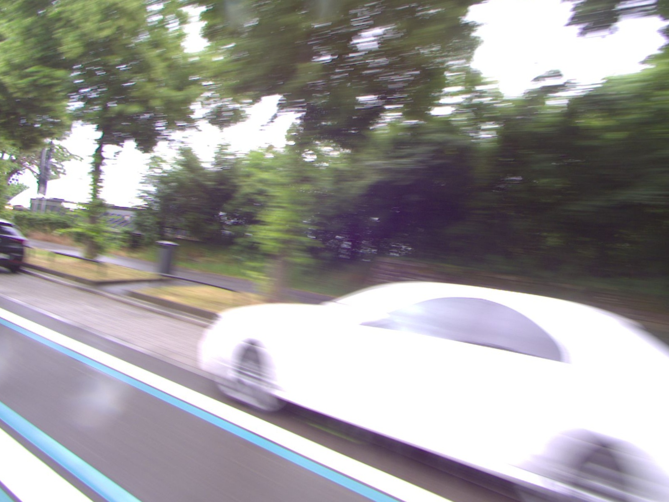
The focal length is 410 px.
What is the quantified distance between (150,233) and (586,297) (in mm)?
18551

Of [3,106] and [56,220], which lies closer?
[3,106]

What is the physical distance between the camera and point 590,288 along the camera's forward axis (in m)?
10.2

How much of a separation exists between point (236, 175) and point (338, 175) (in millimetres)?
6732

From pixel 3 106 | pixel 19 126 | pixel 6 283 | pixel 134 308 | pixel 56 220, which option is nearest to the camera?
pixel 134 308

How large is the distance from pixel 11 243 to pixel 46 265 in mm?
1365

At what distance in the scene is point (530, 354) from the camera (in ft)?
13.9

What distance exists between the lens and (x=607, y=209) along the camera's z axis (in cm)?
1111

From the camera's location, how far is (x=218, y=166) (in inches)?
710

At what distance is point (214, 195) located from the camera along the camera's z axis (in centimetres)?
2057

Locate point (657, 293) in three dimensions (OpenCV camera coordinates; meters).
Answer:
(7.59, 0.97, 9.53)

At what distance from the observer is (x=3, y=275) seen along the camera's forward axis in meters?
11.1

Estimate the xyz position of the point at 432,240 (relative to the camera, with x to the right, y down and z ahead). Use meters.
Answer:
(3.28, -0.34, 13.83)

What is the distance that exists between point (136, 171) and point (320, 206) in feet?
32.1

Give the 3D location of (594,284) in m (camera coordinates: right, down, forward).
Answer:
(6.45, 0.79, 10.10)

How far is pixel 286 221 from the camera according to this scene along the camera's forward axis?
8713 millimetres

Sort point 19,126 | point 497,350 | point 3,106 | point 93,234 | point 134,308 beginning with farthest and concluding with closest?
point 19,126 → point 3,106 → point 93,234 → point 134,308 → point 497,350

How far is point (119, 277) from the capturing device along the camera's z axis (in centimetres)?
1161

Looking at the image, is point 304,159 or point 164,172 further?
point 164,172

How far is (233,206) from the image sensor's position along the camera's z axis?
17976 mm

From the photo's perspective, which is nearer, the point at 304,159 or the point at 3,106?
the point at 304,159

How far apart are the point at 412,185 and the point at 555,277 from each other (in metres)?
5.68

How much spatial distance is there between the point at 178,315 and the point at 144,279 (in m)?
4.19
